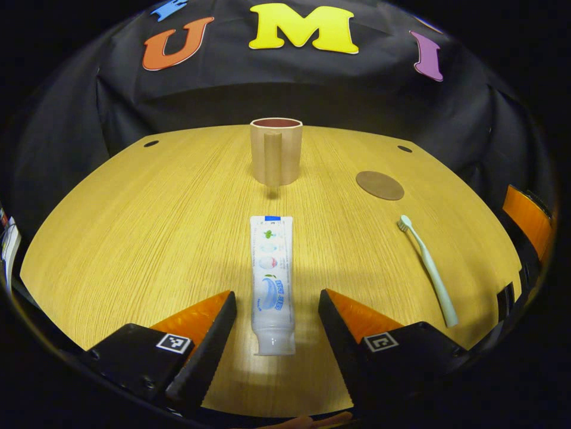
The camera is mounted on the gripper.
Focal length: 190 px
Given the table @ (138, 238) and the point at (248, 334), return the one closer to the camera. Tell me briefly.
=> the point at (248, 334)
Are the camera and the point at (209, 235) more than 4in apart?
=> yes
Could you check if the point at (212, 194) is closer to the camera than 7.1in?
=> no
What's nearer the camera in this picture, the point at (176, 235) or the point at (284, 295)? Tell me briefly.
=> Closer: the point at (284, 295)
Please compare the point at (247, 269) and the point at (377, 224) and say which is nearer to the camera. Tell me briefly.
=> Going with the point at (247, 269).
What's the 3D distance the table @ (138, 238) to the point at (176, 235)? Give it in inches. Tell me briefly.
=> About 2in.
